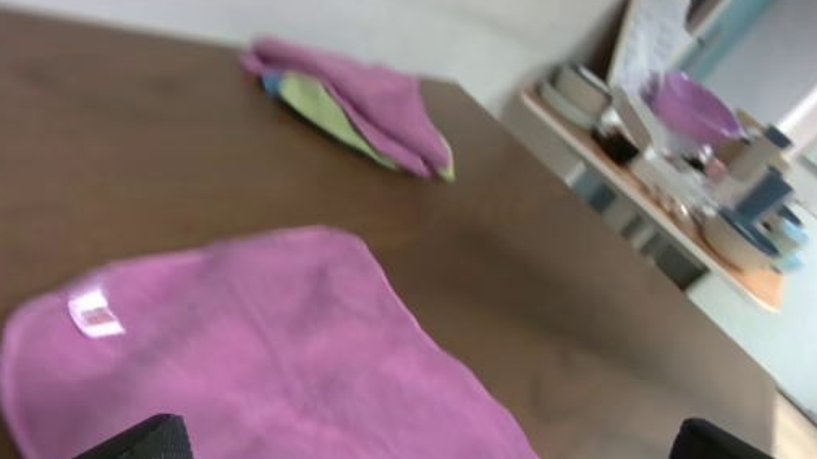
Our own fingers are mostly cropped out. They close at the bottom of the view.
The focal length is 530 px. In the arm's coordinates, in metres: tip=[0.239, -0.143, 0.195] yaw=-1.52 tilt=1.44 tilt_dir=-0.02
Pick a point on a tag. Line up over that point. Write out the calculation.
Tag: pixel (99, 324)
Spot straight below the gripper: below the picture
Offset right in the picture ≈ -0.098 m
Offset up in the picture ≈ 0.158 m
Picture right, in the arm's axes = (cos(yaw), sin(yaw)) = (cos(-1.52), sin(-1.52)) = (0.051, -0.999)
Picture up, in the arm's axes = (-sin(yaw), cos(yaw)) = (0.999, 0.051)
Move = offset right · picture right + offset up · picture up = -0.098 · (0.051, -0.999) + 0.158 · (0.999, 0.051) = (0.153, 0.106) m
Goal = tip + move = (0.239, -0.143) + (0.153, 0.106) = (0.392, -0.037) m
Distance to move = √(0.153² + 0.106²) = 0.186 m
Lined up before moving (within 0.02 m)? 0.186 ≥ 0.02, so no
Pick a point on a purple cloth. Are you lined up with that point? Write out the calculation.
Purple cloth: pixel (361, 448)
Spot straight below the gripper: below the picture
Offset right in the picture ≈ 0.070 m
Offset up in the picture ≈ 0.144 m
Picture right, in the arm's axes = (cos(yaw), sin(yaw)) = (cos(-1.52), sin(-1.52)) = (0.051, -0.999)
Picture up, in the arm's axes = (-sin(yaw), cos(yaw)) = (0.999, 0.051)
Move = offset right · picture right + offset up · picture up = 0.070 · (0.051, -0.999) + 0.144 · (0.999, 0.051) = (0.147, -0.063) m
Goal = tip + move = (0.239, -0.143) + (0.147, -0.063) = (0.386, -0.206) m
Distance to move = √(0.147² + (-0.063)²) = 0.160 m
Lined up (within 0.02 m)? 0.160 ≥ 0.02, so no
